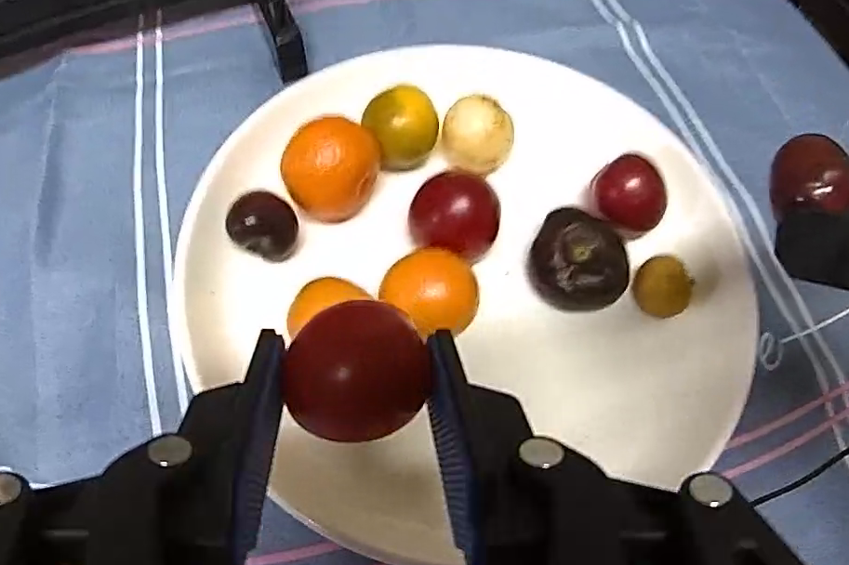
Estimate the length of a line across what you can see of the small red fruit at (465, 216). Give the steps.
Physical size ≈ 3.8 cm
Endpoints: (413, 200), (499, 227)
Size in the image = sqrt((499 - 413)^2 + (227 - 200)^2) = 90 px
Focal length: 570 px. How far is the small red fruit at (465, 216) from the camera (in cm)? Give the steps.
Depth = focal length * physical size / size in the image = 570 * 3.8 / 90 = 24.1 cm
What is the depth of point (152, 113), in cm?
32.1
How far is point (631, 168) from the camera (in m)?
0.240
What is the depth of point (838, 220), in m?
0.096
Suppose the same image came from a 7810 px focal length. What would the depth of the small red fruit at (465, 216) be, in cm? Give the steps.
Depth = focal length * physical size / size in the image = 7810 * 3.8 / 90 = 329.8 cm
